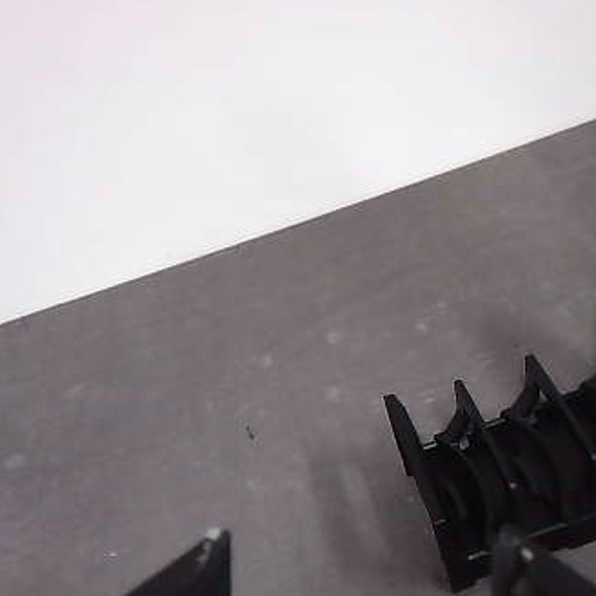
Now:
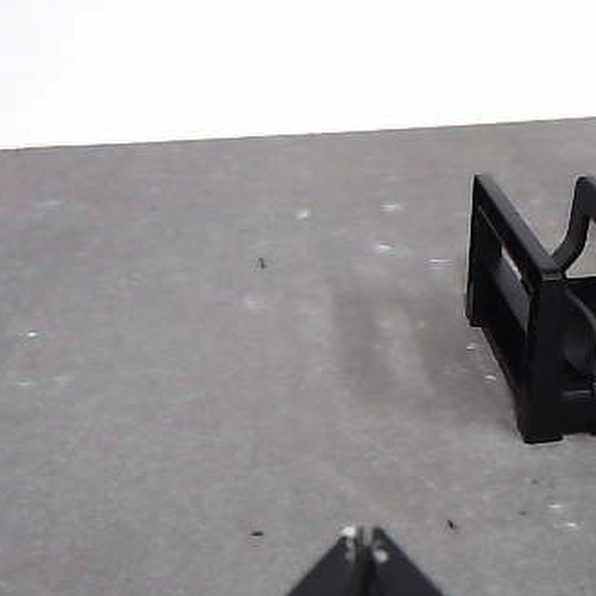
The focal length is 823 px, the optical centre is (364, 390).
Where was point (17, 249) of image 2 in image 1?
[69, 457]
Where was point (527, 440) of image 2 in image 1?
[454, 590]
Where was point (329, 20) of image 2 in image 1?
[242, 154]
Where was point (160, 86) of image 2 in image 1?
[120, 240]
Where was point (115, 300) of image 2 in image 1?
[157, 502]
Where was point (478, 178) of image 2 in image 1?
[386, 399]
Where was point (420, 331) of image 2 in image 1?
[374, 490]
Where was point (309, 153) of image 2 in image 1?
[256, 272]
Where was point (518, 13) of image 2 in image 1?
[397, 102]
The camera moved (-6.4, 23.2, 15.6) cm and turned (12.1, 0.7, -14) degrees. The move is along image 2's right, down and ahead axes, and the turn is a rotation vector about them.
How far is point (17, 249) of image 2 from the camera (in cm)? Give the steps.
Match in image 1: (69, 457)
Lens distortion: small
Without the rotation = (69, 457) rotated by (-12.1, -0.7, 14) degrees = (19, 558)
Disparity in y = 558 − 249 = 309 px
Pixels from centre = 558 − 390 = 168 px
Depth = (focal length × move down − pixels from centre × move ahead) ÷ disparity = (823 × 23.2 − 168 × 15.6) ÷ 309 = (19093.6 − 2620.8) ÷ 309 = 16472.8 ÷ 309 = 53.3 cm
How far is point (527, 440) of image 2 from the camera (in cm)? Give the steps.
Match in image 1: (454, 590)
Lens distortion: small
Without the rotation = (454, 590) rotated by (-12.1, -0.7, 14) degrees = (373, 802)
Disparity in y = 802 − 440 = 362 px
Pixels from centre = 802 − 390 = 412 px
Depth = (focal length × move down − pixels from centre × move ahead) ÷ disparity = (823 × 23.2 − 412 × 15.6) ÷ 362 = (19093.6 − 6427.2) ÷ 362 = 12666.4 ÷ 362 = 35.0 cm
